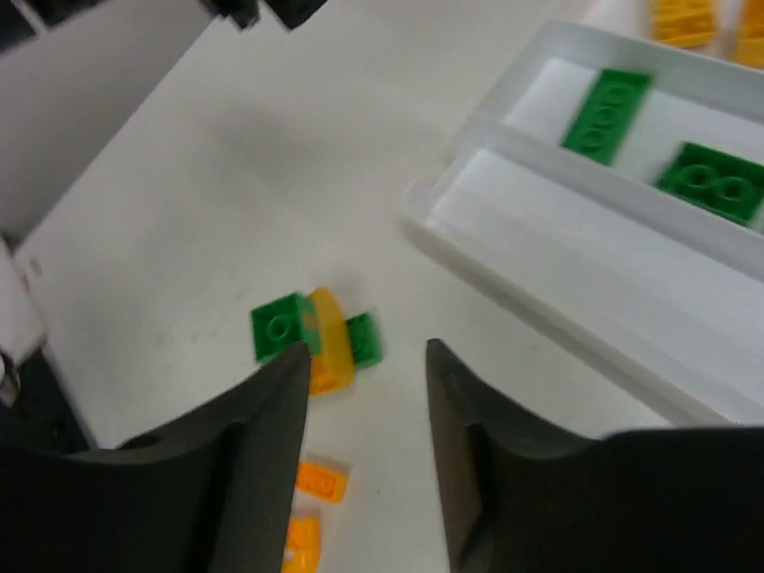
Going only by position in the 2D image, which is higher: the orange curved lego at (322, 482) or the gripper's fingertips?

The gripper's fingertips are higher in the 2D image.

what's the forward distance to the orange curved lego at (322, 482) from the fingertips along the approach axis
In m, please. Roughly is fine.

Still 0.01 m.

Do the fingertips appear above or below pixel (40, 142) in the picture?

The fingertips appear below pixel (40, 142) in the picture.

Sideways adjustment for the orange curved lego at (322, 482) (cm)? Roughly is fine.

For the orange curved lego at (322, 482): 3 cm left.

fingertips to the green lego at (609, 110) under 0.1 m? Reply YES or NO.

NO.

